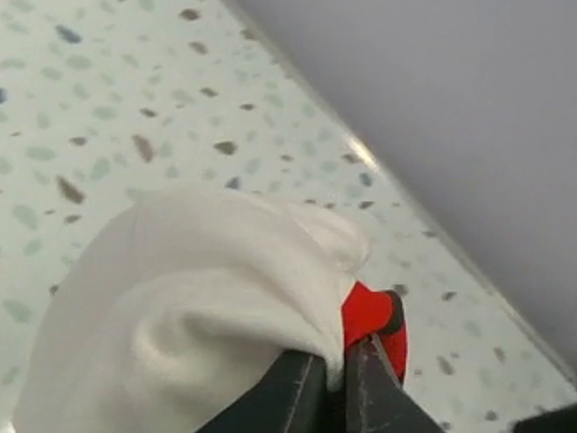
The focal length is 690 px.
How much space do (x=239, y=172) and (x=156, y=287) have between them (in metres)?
0.474

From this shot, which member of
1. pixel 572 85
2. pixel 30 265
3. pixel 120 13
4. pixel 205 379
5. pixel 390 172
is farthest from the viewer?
pixel 390 172

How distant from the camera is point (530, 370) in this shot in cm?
65.9

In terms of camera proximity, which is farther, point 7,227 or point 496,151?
point 496,151

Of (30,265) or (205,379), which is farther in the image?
(30,265)

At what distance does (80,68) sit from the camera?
0.589 m

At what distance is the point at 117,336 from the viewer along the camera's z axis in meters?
0.138

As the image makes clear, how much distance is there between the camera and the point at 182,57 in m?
0.645

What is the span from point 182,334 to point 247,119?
52.6 cm

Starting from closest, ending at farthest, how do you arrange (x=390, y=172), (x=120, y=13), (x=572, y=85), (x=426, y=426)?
(x=426, y=426) < (x=572, y=85) < (x=120, y=13) < (x=390, y=172)

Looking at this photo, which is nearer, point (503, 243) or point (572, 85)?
point (572, 85)

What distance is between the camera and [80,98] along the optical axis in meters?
0.575

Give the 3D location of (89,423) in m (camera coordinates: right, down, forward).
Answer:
(-0.038, 0.040, 0.136)

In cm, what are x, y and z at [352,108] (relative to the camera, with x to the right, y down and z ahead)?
(7.0, -11.5, 73.9)

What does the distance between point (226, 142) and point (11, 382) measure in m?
0.267

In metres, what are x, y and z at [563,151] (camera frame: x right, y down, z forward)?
(0.257, -0.061, 0.618)

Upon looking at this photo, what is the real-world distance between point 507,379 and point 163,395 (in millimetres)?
573

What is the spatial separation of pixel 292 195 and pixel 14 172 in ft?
0.742

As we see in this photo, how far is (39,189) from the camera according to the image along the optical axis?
1.716 ft

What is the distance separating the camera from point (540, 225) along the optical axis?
26.43 inches

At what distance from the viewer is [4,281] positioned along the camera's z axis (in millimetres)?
481

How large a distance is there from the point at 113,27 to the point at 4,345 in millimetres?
298

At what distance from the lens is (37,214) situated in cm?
51.3
